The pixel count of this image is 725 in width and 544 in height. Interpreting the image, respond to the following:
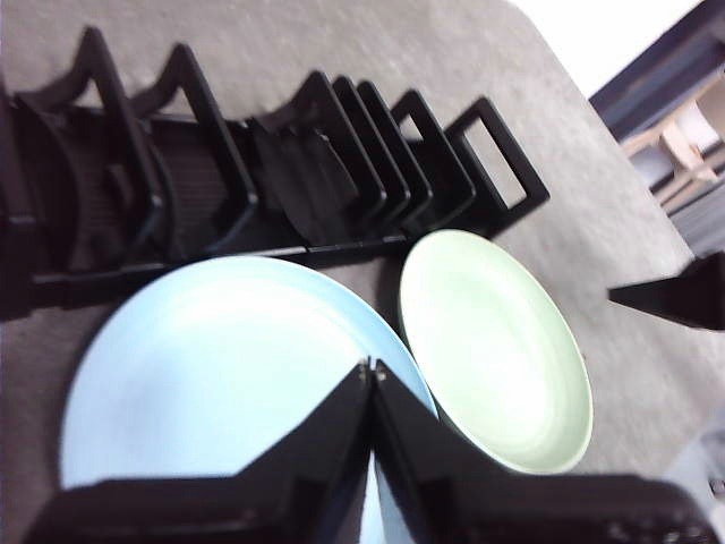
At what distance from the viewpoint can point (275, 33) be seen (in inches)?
18.68

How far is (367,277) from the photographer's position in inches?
15.29

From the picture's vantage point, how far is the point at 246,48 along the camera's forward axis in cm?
43.7

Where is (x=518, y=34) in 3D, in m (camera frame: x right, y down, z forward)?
(0.260, -0.422, 0.916)

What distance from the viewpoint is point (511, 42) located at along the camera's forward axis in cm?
87.0

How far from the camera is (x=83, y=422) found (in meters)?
0.224

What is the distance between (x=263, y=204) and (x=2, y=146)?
164mm

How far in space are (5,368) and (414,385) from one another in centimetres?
21.7

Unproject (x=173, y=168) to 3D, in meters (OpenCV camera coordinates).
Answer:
(-0.122, -0.065, 0.320)

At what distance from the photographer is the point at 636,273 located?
0.685 m

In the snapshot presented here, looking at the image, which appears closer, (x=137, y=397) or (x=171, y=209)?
(x=137, y=397)

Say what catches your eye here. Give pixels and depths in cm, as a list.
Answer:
- blue plate [215,364]: 28.2 cm

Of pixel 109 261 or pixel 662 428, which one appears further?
pixel 662 428

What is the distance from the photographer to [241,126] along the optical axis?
35.9 centimetres

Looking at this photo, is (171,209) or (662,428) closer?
(171,209)

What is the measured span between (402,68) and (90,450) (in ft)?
1.639

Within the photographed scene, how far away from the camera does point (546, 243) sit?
579 mm

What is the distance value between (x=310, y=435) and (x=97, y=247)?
0.201 m
